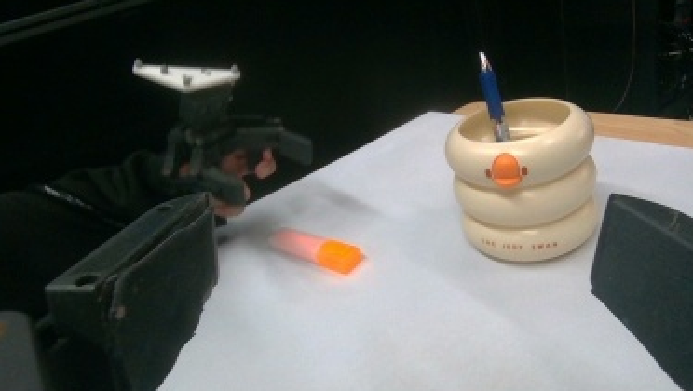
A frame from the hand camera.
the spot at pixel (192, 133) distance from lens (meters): 0.383
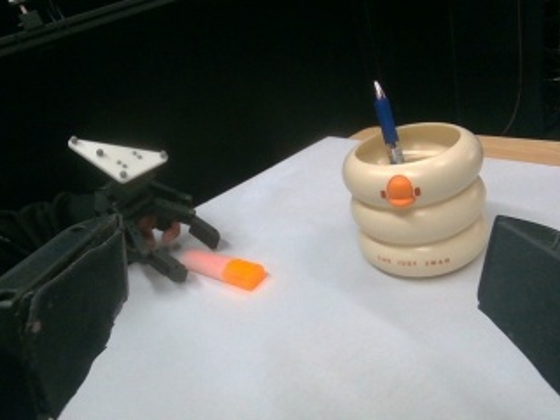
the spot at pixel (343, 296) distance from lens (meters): 0.314
